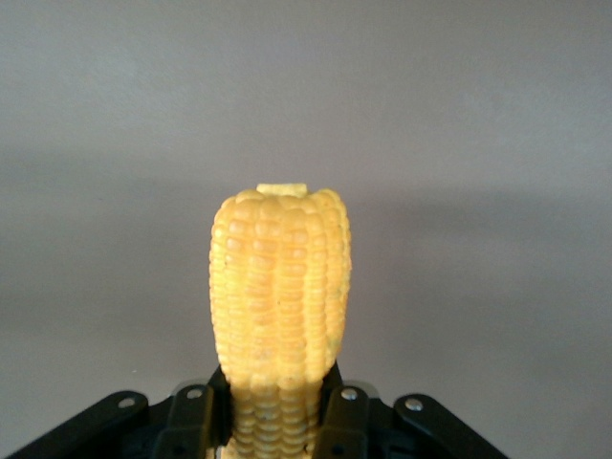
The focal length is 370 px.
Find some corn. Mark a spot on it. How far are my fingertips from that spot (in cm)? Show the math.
Where the fingertips would meet: pixel (284, 365), depth ≈ 16.4 cm
Corn: pixel (281, 236), depth ≈ 11.4 cm
Forward = object depth - fingertip depth = 11.4 - 16.4 = -5.0 cm
Right of the fingertips ≈ 0.3 cm
Down from the fingertips ≈ -5.8 cm
Total distance = √(forward² + right² + down²) = √((-5.0)² + 0.3² + (-5.8)²) = 7.7 cm
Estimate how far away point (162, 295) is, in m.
0.291
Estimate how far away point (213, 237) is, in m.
0.120
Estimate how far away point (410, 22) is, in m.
0.236
